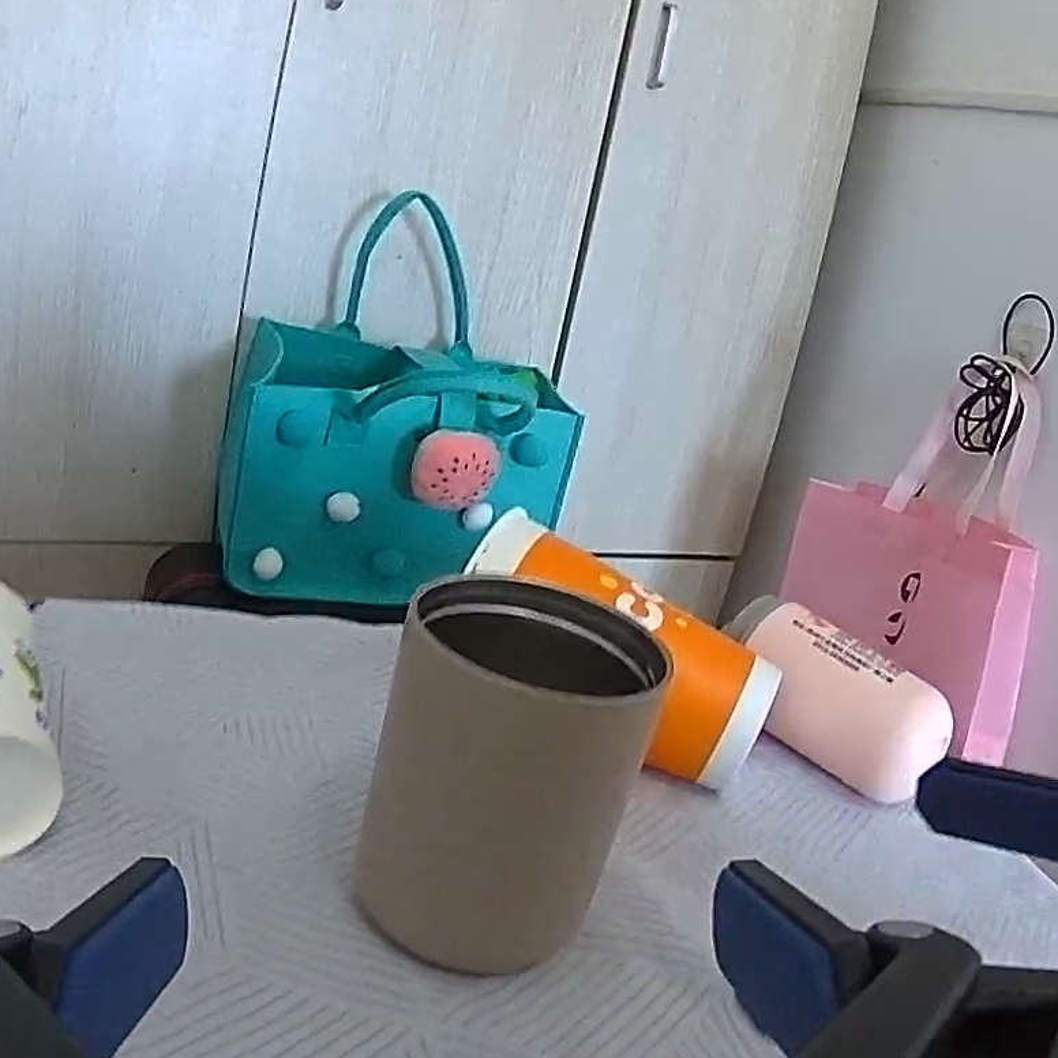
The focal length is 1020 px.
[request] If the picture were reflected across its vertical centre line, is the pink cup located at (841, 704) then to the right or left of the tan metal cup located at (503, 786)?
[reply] Left
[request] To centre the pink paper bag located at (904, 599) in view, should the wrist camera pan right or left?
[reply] Right
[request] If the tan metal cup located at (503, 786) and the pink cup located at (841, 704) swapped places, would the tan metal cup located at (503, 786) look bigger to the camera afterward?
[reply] No
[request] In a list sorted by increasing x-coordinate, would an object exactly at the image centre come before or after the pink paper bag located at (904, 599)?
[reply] Before
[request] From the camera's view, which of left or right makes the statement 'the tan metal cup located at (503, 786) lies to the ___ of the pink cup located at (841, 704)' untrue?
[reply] Right
